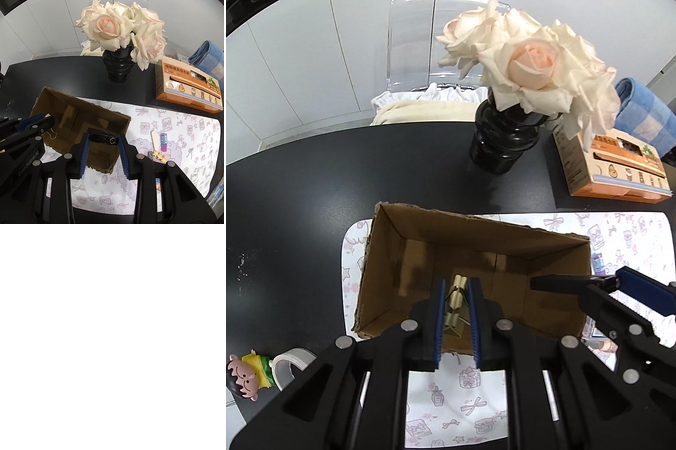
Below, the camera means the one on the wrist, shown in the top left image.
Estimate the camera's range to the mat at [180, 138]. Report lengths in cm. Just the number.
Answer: 30.4
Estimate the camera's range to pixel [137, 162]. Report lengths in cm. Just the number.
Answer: 7.4
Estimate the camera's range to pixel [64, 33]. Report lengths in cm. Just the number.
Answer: 89.2
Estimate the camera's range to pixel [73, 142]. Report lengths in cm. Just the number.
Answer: 28.6
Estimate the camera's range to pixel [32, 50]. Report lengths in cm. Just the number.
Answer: 105.2
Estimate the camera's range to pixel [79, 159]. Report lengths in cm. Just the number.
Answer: 7.5
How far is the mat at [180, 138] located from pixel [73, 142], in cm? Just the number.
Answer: 34.9
